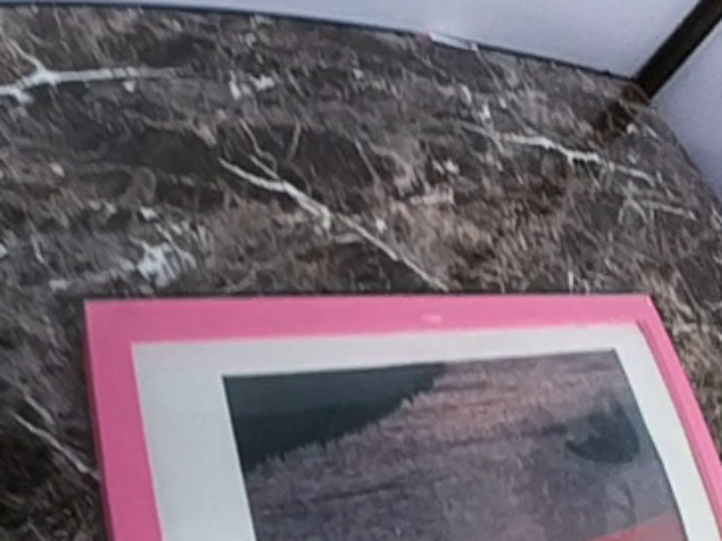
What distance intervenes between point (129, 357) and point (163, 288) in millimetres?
57

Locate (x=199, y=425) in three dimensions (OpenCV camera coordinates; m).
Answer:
(-0.074, 0.072, 0.305)

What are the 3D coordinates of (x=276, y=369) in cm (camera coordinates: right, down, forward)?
(-4.3, 5.1, 34.3)

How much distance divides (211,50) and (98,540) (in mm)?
365

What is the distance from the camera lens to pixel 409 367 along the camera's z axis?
38.4 centimetres

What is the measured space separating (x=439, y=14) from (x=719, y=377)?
437 mm

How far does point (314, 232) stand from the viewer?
0.425 m

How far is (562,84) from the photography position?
0.732 m

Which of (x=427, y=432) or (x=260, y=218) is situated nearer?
(x=427, y=432)

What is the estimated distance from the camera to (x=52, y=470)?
27.1cm

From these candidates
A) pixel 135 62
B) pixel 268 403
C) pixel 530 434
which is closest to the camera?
pixel 268 403

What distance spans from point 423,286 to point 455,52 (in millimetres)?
317

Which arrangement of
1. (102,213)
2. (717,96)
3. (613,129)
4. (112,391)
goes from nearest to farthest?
(112,391), (102,213), (613,129), (717,96)

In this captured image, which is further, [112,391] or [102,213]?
[102,213]

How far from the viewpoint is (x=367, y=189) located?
473 millimetres

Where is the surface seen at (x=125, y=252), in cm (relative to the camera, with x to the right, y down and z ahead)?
(-12.7, -1.1, 35.4)

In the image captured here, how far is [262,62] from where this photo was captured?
50.7 cm

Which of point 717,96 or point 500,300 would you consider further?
point 717,96

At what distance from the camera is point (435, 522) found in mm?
336

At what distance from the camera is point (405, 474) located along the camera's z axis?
34.3cm

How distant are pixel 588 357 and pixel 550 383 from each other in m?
0.052

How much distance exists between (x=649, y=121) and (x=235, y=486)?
71.8cm

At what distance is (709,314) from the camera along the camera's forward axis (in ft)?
1.989
